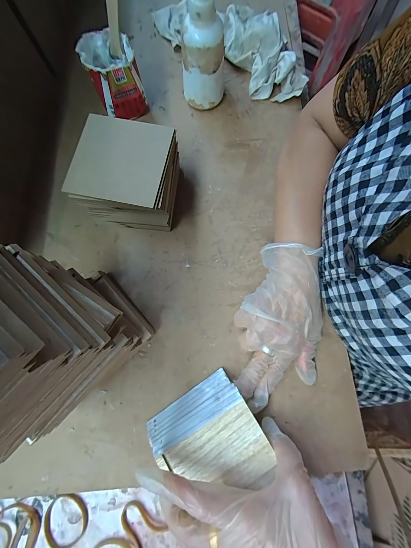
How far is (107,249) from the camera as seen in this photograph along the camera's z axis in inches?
12.19

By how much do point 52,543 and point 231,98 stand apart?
0.628 meters

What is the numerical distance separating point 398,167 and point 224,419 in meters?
0.262

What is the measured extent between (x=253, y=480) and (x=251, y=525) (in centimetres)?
4.2

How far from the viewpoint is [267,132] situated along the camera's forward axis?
35.0 cm

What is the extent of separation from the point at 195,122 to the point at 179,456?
0.445 metres

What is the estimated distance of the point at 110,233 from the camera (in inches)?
12.27

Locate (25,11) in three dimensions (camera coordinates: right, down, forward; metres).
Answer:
(-0.244, -0.357, 0.300)

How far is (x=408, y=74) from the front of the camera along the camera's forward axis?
0.174 m

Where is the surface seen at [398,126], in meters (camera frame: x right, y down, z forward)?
(0.146, -0.112, 0.167)

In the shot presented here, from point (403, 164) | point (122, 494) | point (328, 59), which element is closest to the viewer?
point (403, 164)

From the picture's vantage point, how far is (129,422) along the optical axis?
0.861 ft

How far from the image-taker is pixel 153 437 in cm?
24.4

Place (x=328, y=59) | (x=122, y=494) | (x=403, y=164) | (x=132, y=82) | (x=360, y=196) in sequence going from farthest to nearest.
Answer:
(x=328, y=59) → (x=132, y=82) → (x=122, y=494) → (x=360, y=196) → (x=403, y=164)

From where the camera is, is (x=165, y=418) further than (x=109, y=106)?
No

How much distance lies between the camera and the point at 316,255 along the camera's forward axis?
0.827 ft

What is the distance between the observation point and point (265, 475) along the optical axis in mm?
219

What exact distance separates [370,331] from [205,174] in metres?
0.283

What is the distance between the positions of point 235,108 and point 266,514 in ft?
1.641

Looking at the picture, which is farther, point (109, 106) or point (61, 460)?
point (109, 106)

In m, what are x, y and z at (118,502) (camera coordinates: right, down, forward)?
(-0.096, 0.254, 0.245)

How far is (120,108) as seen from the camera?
12.64 inches

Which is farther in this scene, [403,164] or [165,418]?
[165,418]
